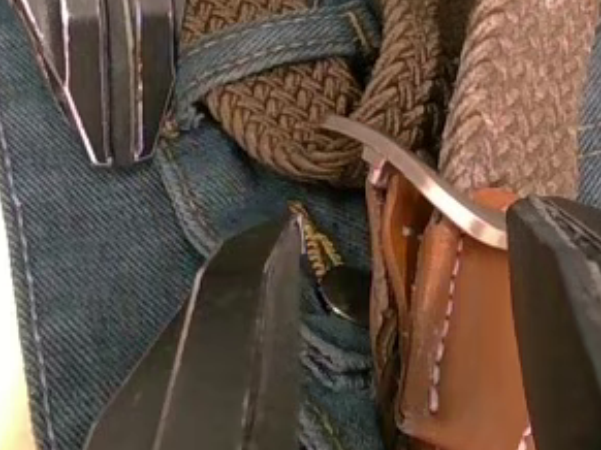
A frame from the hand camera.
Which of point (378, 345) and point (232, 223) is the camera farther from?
Point (232, 223)
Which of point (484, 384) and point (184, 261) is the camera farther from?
Point (184, 261)
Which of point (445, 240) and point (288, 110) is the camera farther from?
Point (288, 110)
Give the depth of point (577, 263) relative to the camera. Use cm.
7.4 centimeters
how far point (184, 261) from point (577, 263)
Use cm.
10.2 centimeters
